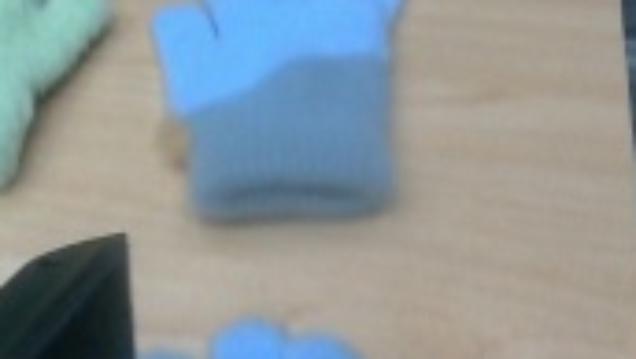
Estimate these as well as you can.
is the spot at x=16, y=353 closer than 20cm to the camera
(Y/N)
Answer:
Y.
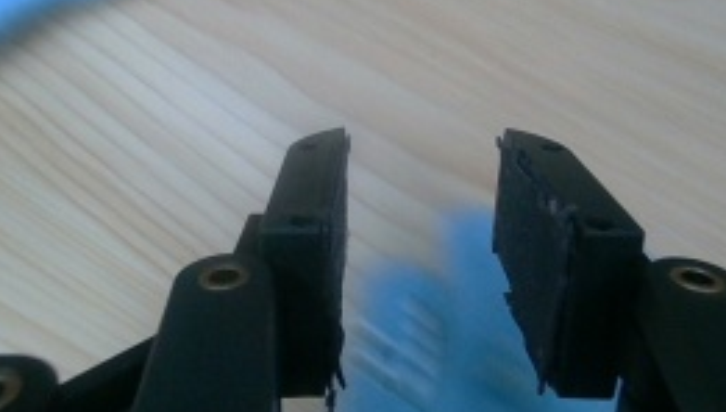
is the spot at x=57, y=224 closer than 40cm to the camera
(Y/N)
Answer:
Y.
